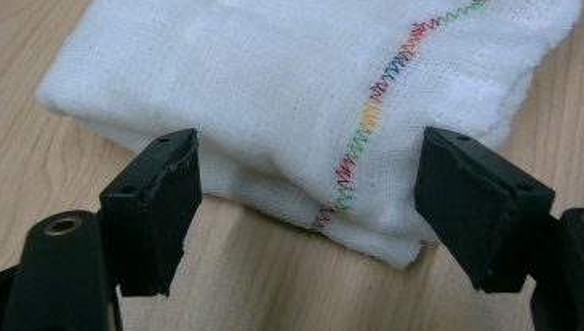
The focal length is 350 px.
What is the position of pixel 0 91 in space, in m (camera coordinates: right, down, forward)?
(-0.131, -0.033, 0.152)

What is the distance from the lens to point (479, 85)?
0.098 metres

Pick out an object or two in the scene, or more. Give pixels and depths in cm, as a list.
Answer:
- cloth (308, 72): 10.4 cm

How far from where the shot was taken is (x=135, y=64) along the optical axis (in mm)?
108

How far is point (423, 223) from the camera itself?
0.092m

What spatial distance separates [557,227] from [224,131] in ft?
0.272

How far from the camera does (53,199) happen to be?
13.0 centimetres

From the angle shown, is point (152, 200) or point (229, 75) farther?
point (229, 75)

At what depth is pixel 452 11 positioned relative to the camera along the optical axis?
0.370 ft

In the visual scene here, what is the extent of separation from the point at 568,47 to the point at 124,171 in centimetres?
15.5

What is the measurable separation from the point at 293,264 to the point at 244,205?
0.026 metres

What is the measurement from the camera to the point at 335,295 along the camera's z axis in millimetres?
107

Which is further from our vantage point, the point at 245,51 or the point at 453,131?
the point at 245,51

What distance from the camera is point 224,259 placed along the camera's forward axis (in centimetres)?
11.4

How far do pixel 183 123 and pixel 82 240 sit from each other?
0.053 meters

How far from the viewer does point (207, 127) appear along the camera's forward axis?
10.6cm

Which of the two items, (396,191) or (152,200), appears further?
(396,191)

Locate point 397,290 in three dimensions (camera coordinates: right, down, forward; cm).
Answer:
(3.2, 3.8, 10.5)
